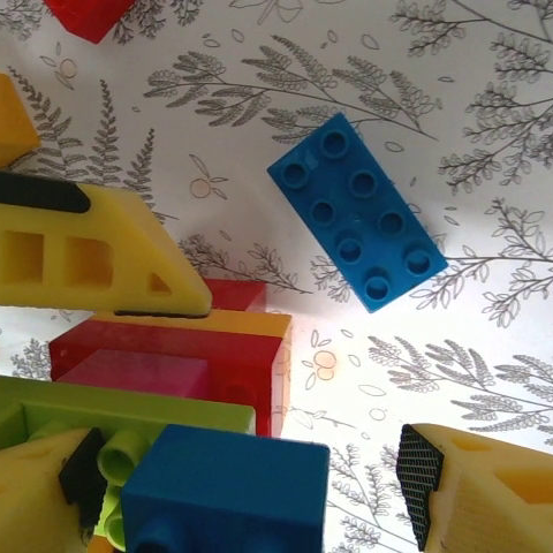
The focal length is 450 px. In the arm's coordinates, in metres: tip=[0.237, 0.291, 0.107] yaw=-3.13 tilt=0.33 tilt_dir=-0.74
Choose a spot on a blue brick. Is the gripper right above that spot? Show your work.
Blue brick: at (221, 489)
Spot straight below the gripper: (253, 447)
Error right in the image ~ 0.001 m
Error up in the image ~ 0.009 m, ignoring height (the point only appears below the landing spot because of the viewpoint)
Image right, in the arm's axes = (cos(yaw), sin(yaw)) = (cos(-3.13), sin(-3.13)) = (-1.000, -0.012)
Image up, in the arm's axes = (-sin(yaw), cos(yaw)) = (0.012, -1.000)
Move = error right * image right + error up * image up = 0.001 * (-1.000, -0.012) + 0.009 * (0.012, -1.000) = (-0.001, -0.009) m
Goal = tip + move = (0.237, 0.291) + (-0.001, -0.009) = (0.236, 0.282) m
Distance to move = sqrt((-0.001)**2 + (-0.009)**2) = 0.009 m
Lined up (within 0.02 m)? 0.009 < 0.02, so yes
